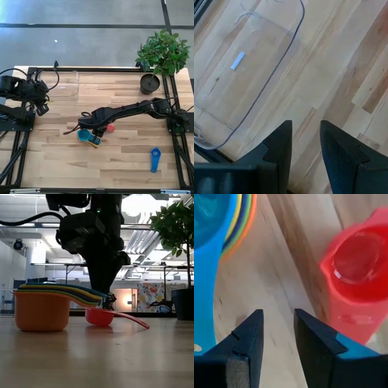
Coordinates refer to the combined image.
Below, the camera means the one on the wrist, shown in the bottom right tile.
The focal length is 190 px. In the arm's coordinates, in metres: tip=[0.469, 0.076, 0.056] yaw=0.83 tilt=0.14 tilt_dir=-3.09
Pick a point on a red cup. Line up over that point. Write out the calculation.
Red cup: at (372, 255)
Going straight down, the gripper lands at: (282, 289)
Offset right in the image: about 0.068 m
Offset up in the image: about 0.031 m
Image right, in the arm's axes = (cos(yaw), sin(yaw)) = (cos(0.83), sin(0.83)) = (0.675, 0.738)
Image up, in the arm's axes = (-sin(yaw), cos(yaw)) = (-0.738, 0.675)
Move = offset right * image right + offset up * image up = 0.068 * (0.675, 0.738) + 0.031 * (-0.738, 0.675) = (0.023, 0.071) m
New position = tip + move = (0.469, 0.076) + (0.023, 0.071) = (0.492, 0.147) m
Length of the move = sqrt(0.023^2 + 0.071^2) = 0.075 m
Lined up before the move (within 0.02 m)? 0.075 >= 0.02, so no
